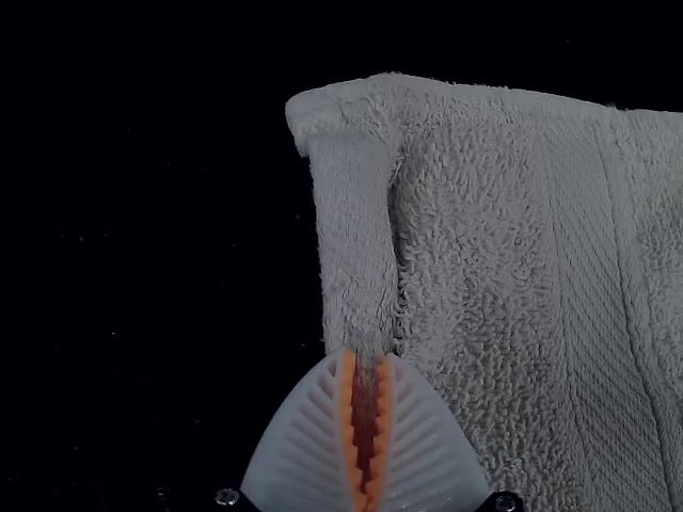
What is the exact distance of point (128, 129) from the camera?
0.475ft

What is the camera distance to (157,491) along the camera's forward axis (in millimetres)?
107
